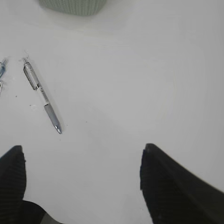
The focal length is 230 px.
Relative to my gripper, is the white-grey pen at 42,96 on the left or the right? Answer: Left.
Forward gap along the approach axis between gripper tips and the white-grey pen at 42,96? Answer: 27 centimeters.
